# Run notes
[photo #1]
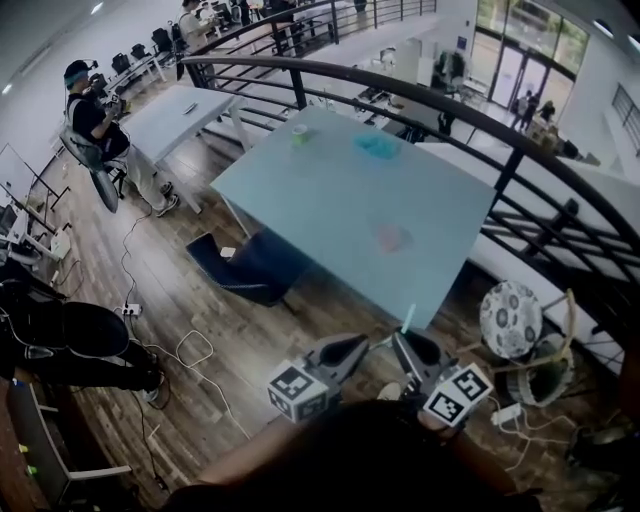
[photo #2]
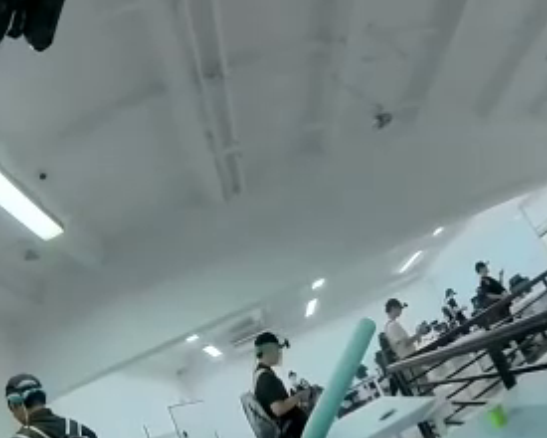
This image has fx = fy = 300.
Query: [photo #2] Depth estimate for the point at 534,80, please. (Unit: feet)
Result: 11.4 feet
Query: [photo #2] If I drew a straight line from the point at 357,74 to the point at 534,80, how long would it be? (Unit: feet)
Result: 9.7 feet
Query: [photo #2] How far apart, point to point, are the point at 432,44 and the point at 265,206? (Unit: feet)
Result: 8.4 feet
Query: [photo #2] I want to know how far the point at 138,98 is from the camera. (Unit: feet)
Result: 7.4 feet
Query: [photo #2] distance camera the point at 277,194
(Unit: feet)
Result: 11.5 feet
